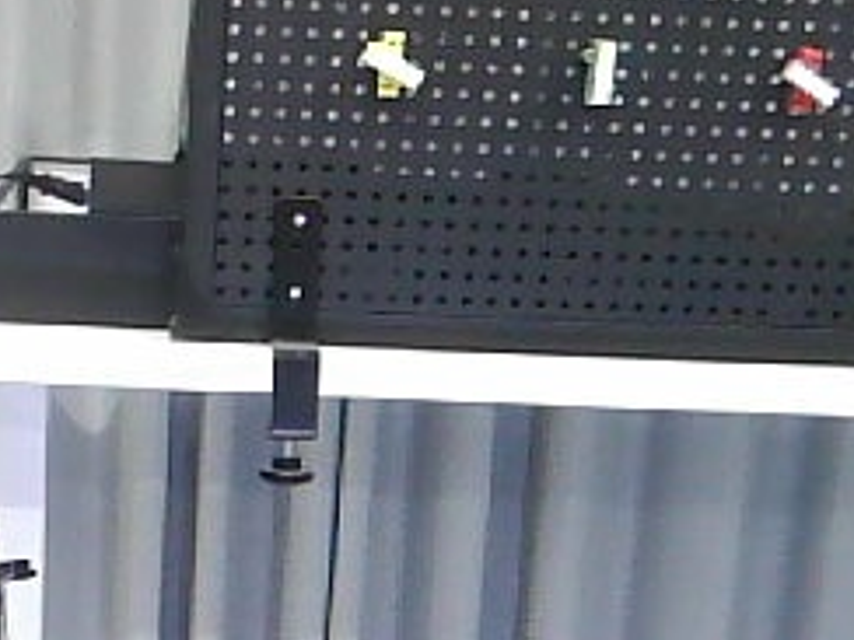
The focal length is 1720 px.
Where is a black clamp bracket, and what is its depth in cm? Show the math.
Pixel: (299, 222)
Edge pixels: (287, 485), (302, 198)
Size in pixels = √((302 − 287)² + (485 − 198)²) = 287 px
True size ≈ 17.8 cm
Depth = focal length × true size / size in pixels = 1720 × 17.8 / 287 = 106.7 cm
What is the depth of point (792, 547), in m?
1.896
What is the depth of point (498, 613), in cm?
191.0
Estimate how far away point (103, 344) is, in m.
1.078
